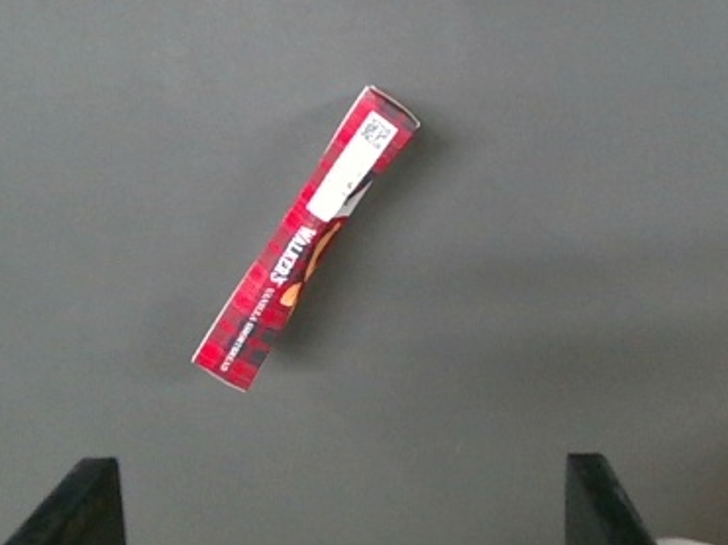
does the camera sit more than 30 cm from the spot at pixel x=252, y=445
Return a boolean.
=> True
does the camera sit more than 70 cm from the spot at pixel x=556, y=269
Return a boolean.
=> False
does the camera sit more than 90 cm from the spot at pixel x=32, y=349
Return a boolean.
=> False
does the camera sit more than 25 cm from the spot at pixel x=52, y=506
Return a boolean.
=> False
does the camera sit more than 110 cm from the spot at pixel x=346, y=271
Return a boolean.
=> False
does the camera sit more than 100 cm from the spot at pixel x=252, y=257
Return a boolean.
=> False
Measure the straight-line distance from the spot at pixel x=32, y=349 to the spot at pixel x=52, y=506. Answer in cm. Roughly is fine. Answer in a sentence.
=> A string stretched from the spot at pixel x=32, y=349 to the spot at pixel x=52, y=506 would measure 51 cm.
